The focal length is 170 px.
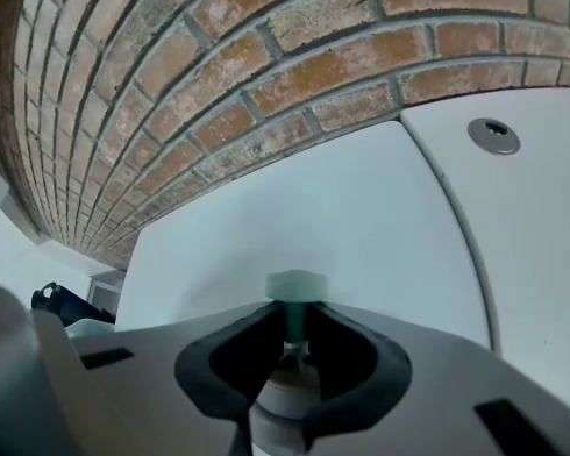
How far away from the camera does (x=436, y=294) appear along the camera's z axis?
0.107 metres

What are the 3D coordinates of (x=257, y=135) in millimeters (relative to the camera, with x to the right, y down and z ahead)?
(-43, -140, 246)

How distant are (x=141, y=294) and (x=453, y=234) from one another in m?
0.582

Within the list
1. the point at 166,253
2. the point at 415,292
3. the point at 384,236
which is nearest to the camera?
the point at 415,292

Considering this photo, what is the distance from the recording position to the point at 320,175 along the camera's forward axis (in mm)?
225

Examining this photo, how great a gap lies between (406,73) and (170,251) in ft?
1.687

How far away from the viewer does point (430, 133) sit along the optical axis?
0.503 feet

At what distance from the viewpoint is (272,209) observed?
0.803 ft

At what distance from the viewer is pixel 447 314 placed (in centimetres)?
9.7

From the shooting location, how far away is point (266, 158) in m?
0.286

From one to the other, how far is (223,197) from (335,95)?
256mm

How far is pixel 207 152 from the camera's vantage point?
0.277 m

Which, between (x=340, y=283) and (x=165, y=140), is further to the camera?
(x=165, y=140)

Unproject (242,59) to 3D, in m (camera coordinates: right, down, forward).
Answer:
(-0.053, -0.192, 0.151)

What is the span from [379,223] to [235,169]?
0.262m

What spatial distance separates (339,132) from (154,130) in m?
0.298

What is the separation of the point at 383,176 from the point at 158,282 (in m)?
0.453

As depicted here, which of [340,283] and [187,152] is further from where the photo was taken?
[187,152]

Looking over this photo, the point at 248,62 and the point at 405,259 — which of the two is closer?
the point at 405,259

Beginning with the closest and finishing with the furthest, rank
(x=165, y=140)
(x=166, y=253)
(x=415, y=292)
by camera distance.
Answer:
(x=415, y=292), (x=165, y=140), (x=166, y=253)

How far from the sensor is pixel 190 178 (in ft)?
1.100

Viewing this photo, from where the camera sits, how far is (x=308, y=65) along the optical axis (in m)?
0.155

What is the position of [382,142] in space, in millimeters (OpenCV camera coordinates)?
(124, -110, 192)
